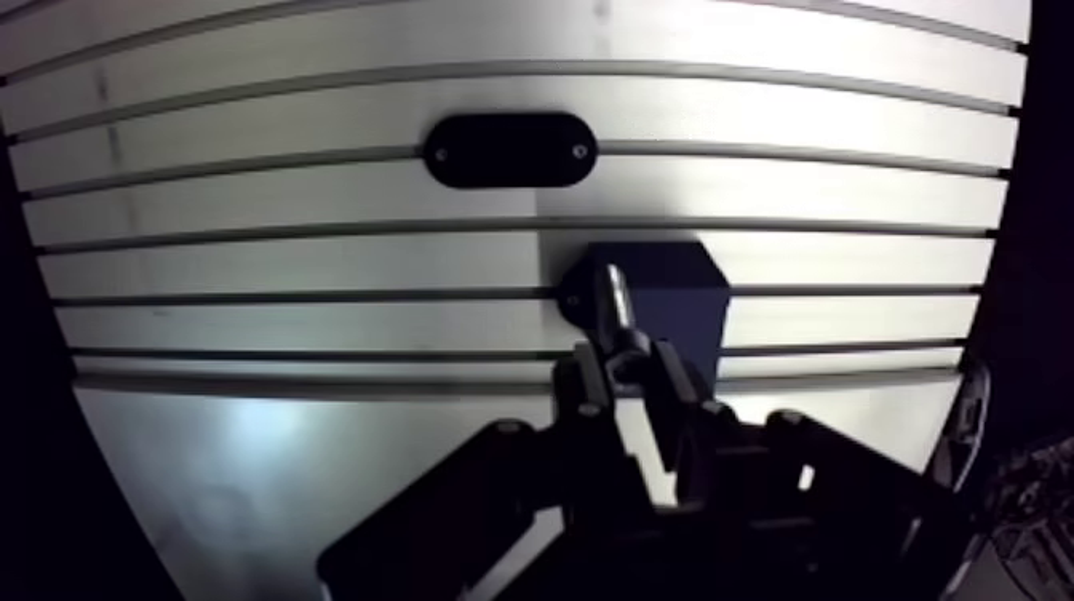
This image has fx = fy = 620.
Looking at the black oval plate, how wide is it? About 4.5 cm.
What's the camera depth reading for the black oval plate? About 35.7 cm.
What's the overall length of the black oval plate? About 10.4 cm.
